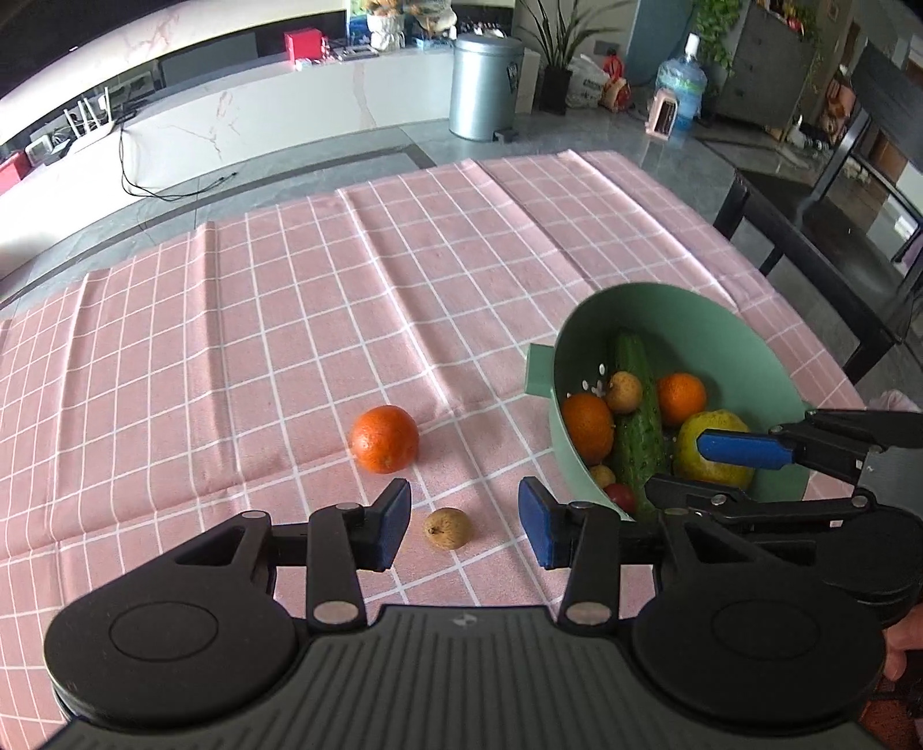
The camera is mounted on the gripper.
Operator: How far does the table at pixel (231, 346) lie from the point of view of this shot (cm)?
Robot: 32.5 cm or so.
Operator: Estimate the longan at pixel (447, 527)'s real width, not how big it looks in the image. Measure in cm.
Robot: The longan at pixel (447, 527): about 2.9 cm.
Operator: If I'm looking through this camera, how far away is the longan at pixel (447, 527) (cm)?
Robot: Looks like 23.8 cm.
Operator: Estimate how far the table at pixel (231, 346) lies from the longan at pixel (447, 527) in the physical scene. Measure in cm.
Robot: Best guess: 23.6 cm.
